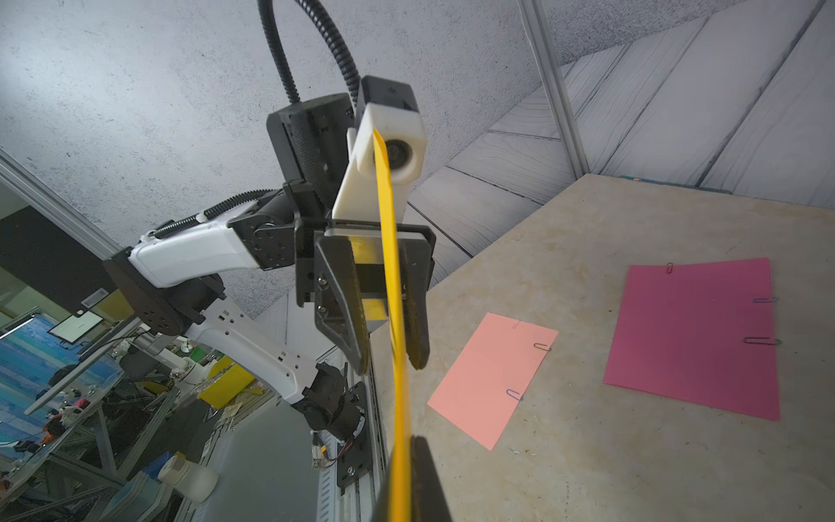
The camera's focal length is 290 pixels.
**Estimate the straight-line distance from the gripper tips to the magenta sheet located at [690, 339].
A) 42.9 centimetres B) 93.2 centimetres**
A)

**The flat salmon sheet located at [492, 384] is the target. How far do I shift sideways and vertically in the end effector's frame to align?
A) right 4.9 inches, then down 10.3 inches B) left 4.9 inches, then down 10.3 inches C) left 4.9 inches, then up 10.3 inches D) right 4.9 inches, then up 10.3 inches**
A)

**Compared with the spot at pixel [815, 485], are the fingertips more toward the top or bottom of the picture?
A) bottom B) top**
B)

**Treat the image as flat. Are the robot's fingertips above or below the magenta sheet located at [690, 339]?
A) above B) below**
B)

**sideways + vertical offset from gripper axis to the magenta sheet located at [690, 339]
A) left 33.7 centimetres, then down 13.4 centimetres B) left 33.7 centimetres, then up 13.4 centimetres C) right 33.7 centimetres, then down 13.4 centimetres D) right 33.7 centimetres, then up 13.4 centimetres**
C)

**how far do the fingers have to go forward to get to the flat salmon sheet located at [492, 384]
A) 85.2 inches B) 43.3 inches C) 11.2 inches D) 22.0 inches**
C)

